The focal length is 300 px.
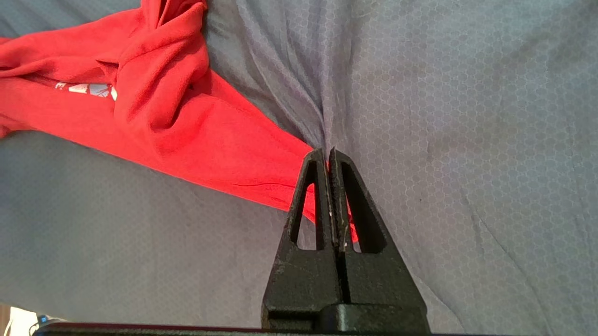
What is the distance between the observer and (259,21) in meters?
0.32

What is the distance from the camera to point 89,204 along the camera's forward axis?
1.221 ft

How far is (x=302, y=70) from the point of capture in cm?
30.1

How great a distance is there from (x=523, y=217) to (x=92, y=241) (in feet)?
1.52

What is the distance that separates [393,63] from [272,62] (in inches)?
4.63

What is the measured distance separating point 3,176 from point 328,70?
46.9 cm

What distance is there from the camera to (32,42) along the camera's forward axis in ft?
1.09

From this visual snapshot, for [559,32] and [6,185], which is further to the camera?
[6,185]

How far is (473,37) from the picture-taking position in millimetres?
260

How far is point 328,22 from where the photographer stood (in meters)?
0.29

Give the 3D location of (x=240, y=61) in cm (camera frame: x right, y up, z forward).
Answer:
(-6.4, 11.6, 32.1)

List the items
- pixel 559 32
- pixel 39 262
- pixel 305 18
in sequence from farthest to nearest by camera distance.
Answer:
pixel 39 262
pixel 305 18
pixel 559 32

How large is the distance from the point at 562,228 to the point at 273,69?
0.29m

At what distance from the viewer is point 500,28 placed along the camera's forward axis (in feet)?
0.83

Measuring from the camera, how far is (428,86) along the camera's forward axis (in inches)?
10.58

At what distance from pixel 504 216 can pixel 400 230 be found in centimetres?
8.6

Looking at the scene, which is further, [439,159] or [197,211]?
[197,211]

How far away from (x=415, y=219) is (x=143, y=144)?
10.31 inches

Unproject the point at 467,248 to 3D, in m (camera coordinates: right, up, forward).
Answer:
(0.145, -0.068, 0.260)

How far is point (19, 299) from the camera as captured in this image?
0.40 metres

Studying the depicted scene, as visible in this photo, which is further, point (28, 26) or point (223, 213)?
point (28, 26)

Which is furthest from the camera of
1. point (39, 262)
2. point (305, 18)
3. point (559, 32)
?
point (39, 262)

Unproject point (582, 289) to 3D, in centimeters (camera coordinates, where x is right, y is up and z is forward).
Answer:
(22.6, -9.6, 23.9)
